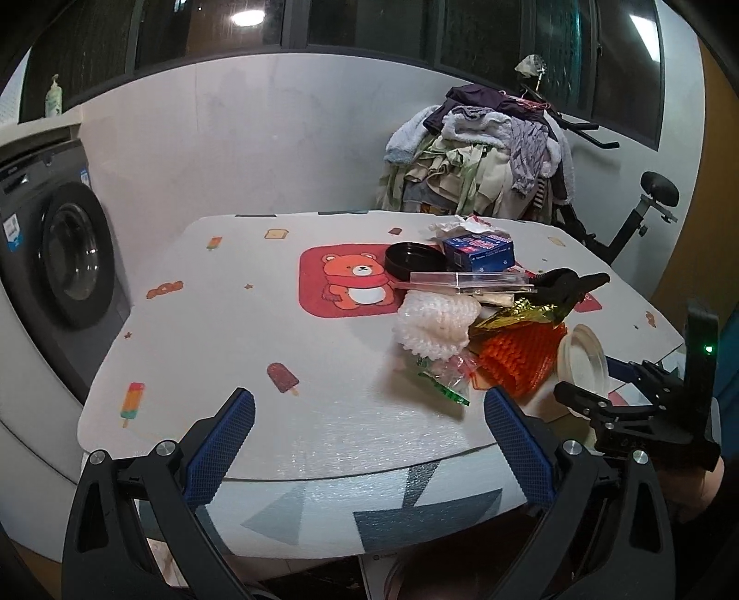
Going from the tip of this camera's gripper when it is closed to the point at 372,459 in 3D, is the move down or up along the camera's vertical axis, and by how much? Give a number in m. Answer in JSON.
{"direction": "down", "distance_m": 0.083}

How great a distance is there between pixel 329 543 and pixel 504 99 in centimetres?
131.5

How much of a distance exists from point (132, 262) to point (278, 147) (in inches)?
31.44

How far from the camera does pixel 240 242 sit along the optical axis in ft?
1.48

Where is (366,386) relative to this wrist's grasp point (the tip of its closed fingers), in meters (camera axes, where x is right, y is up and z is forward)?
(-0.001, -0.037, 0.121)

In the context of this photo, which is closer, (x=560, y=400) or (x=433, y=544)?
(x=433, y=544)

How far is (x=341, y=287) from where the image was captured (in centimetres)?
37.0

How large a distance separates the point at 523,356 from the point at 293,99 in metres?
1.14

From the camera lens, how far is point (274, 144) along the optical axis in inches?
37.13

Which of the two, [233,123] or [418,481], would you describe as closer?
[418,481]

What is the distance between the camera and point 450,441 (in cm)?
21.0

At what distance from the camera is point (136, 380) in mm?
216

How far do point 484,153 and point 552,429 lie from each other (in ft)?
2.97

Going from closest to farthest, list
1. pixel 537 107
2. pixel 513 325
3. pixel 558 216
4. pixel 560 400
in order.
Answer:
pixel 560 400 < pixel 513 325 < pixel 537 107 < pixel 558 216

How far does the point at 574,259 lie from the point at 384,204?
84.1 cm

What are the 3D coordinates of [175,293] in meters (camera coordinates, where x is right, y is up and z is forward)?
(-0.264, 0.018, 0.327)

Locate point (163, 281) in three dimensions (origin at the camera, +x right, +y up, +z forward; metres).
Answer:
(-0.306, 0.038, 0.346)

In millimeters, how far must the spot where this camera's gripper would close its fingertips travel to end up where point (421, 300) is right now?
113

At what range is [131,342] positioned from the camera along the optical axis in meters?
0.25

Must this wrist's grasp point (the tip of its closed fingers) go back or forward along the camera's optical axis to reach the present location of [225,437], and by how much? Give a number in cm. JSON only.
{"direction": "back", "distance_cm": 4.7}

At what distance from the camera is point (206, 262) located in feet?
1.29

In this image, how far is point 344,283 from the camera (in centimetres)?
37.7

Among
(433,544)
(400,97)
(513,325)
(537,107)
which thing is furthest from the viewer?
(400,97)

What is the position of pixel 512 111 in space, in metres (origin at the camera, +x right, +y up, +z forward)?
(0.554, 0.746, 0.785)

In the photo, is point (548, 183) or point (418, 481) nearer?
point (418, 481)

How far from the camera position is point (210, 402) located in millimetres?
219
